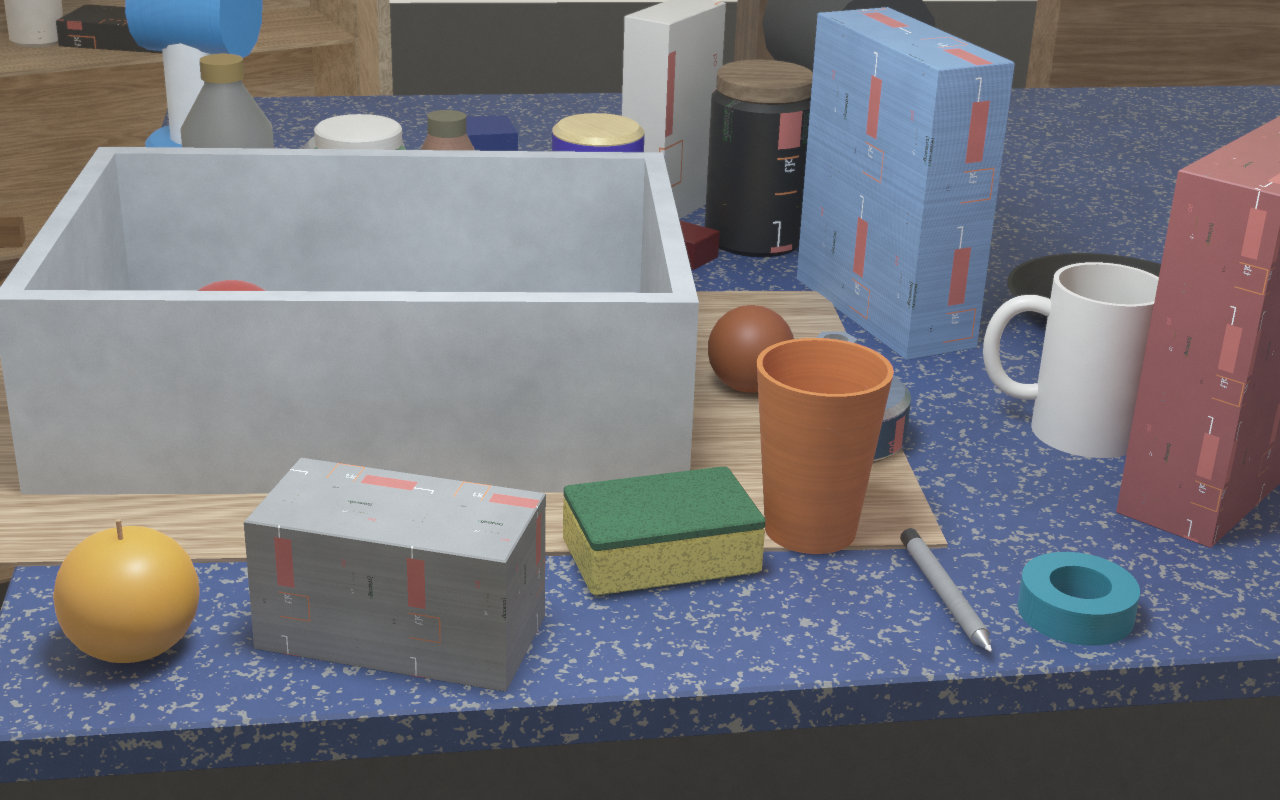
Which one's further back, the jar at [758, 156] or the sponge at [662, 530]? jar
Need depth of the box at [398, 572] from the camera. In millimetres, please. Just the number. 796
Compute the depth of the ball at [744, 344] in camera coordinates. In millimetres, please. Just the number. 1072
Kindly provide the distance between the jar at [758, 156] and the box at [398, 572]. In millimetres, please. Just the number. 594
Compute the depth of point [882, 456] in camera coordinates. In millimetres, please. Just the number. 1021
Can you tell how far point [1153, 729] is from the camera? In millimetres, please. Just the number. 2123
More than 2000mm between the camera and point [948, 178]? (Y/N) N
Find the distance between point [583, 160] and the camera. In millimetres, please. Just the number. 1150
